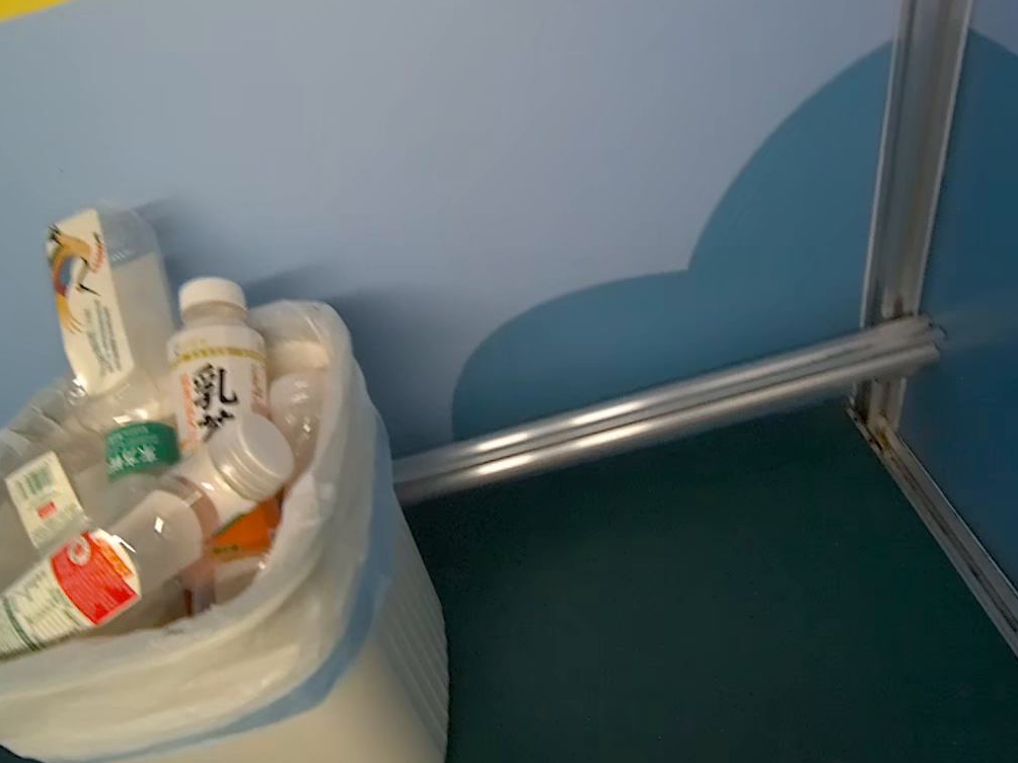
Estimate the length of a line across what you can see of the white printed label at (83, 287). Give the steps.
Actual span ≈ 10.9 cm
Opposite edges: (69, 218), (106, 390)
Span in pixels = √((106 - 69)² + (390 - 218)²) = 176 px
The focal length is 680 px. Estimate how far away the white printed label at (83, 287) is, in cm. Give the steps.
Distance = focal length × actual span / span in pixels = 680 × 10.9 / 176 = 42.1 cm
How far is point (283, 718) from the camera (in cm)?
37.0
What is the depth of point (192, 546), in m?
0.355
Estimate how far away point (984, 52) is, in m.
0.443
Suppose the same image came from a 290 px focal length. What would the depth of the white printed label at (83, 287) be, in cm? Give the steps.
Distance = focal length × actual span / span in pixels = 290 × 10.9 / 176 = 18.0 cm
